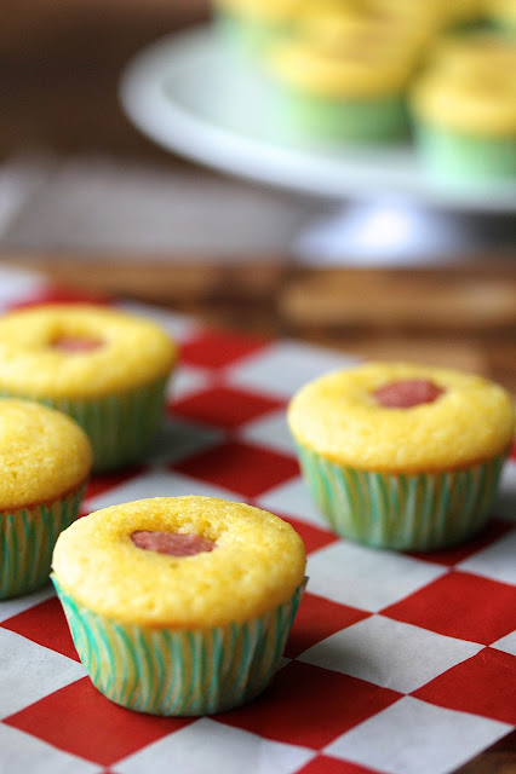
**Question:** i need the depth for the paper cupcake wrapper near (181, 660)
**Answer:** 0.360 m

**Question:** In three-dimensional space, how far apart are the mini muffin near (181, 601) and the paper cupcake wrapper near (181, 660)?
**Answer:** 0.013 m

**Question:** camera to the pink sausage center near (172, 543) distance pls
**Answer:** 0.373 m

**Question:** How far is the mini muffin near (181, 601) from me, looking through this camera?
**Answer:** 0.354 m

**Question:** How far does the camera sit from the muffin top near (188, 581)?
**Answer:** 0.358 m

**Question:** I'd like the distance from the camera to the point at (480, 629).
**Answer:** 0.398 m

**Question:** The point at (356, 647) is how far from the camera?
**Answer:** 0.392 m

